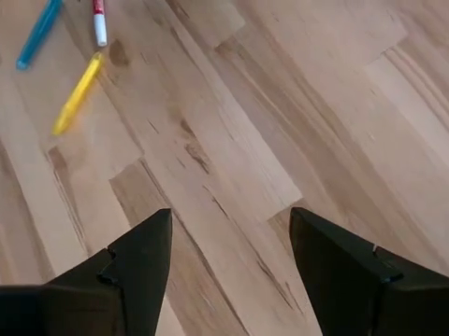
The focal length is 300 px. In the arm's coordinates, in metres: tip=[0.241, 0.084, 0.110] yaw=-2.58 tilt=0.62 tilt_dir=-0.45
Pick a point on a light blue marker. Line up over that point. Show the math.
Light blue marker: at (49, 14)
Going straight down, the gripper lands at: (279, 217)
Error right in the image ~ -0.225 m
Error up in the image ~ 0.206 m
Image right, in the arm's axes = (cos(yaw), sin(yaw)) = (cos(-2.58), sin(-2.58)) = (-0.846, -0.533)
Image up, in the arm's axes = (-sin(yaw), cos(yaw)) = (0.533, -0.846)
Move = error right * image right + error up * image up = -0.225 * (-0.846, -0.533) + 0.206 * (0.533, -0.846) = (0.300, -0.054) m
Goal = tip + move = (0.241, 0.084) + (0.300, -0.054) = (0.541, 0.030) m
Length of the move = sqrt(0.300**2 + (-0.054)**2) = 0.305 m
Lined up before moving (within 0.02 m)? 0.305 >= 0.02, so no
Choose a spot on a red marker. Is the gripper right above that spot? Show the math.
Red marker: at (99, 36)
Going straight down, the gripper lands at: (279, 217)
Error right in the image ~ -0.162 m
Error up in the image ~ 0.171 m
Image right, in the arm's axes = (cos(yaw), sin(yaw)) = (cos(-2.58), sin(-2.58)) = (-0.846, -0.533)
Image up, in the arm's axes = (-sin(yaw), cos(yaw)) = (0.533, -0.846)
Move = error right * image right + error up * image up = -0.162 * (-0.846, -0.533) + 0.171 * (0.533, -0.846) = (0.228, -0.058) m
Goal = tip + move = (0.241, 0.084) + (0.228, -0.058) = (0.469, 0.026) m
Length of the move = sqrt(0.228**2 + (-0.058)**2) = 0.235 m
Lined up (within 0.02 m)? 0.235 >= 0.02, so no
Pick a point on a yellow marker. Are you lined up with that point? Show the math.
Yellow marker: at (76, 98)
Going straight down, the gripper lands at: (279, 217)
Error right in the image ~ -0.182 m
Error up in the image ~ 0.110 m
Image right, in the arm's axes = (cos(yaw), sin(yaw)) = (cos(-2.58), sin(-2.58)) = (-0.846, -0.533)
Image up, in the arm's axes = (-sin(yaw), cos(yaw)) = (0.533, -0.846)
Move = error right * image right + error up * image up = -0.182 * (-0.846, -0.533) + 0.110 * (0.533, -0.846) = (0.213, 0.004) m
Goal = tip + move = (0.241, 0.084) + (0.213, 0.004) = (0.454, 0.088) m
Length of the move = sqrt(0.213**2 + 0.004**2) = 0.213 m
Lined up (within 0.02 m)? 0.213 >= 0.02, so no
